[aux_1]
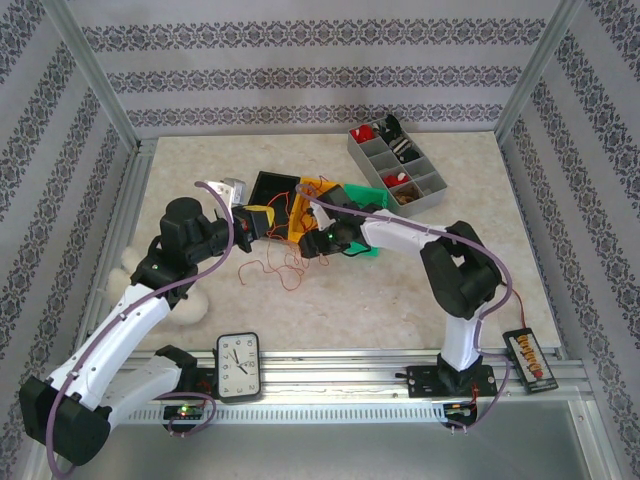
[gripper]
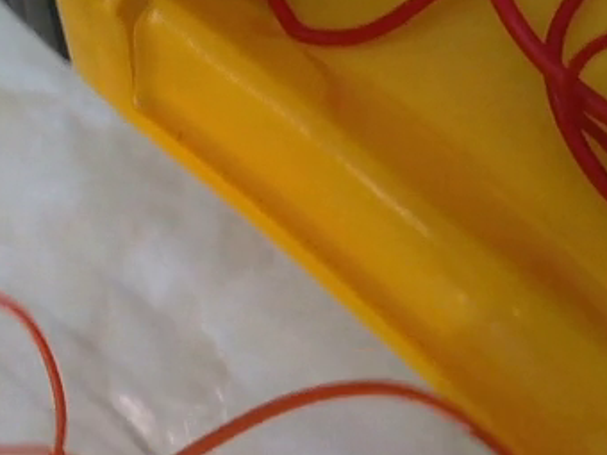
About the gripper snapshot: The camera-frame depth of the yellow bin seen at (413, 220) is 8.7 cm.
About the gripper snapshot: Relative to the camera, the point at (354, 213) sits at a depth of 8.9 cm.
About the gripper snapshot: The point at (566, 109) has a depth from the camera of 11.5 cm.
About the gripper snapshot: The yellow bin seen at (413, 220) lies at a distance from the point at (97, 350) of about 9.3 cm.
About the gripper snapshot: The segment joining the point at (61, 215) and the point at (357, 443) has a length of 8.1 cm.
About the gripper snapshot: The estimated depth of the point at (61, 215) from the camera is 15.5 cm.
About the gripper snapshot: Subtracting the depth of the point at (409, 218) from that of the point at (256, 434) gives 5.4 cm.
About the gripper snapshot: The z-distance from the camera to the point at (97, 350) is 15.3 cm.
